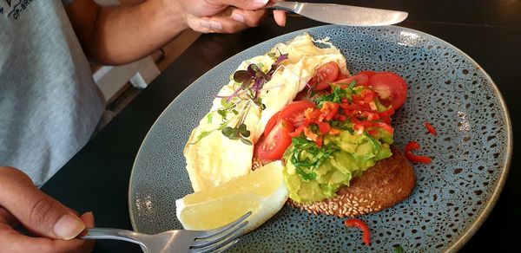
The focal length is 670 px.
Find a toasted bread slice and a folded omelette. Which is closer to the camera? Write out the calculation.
Toasted bread slice: at (367, 190), depth ≈ 44.2 cm
Folded omelette: at (273, 94), depth ≈ 51.6 cm
Compare the depths: 44.2 < 51.6
Closer to the camera: toasted bread slice
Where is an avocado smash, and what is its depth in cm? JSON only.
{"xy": [337, 142], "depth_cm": 44.0}
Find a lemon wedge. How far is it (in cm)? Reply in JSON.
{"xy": [235, 200], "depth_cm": 44.9}
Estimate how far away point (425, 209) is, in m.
0.424
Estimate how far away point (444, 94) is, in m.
0.480
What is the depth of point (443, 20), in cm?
55.0
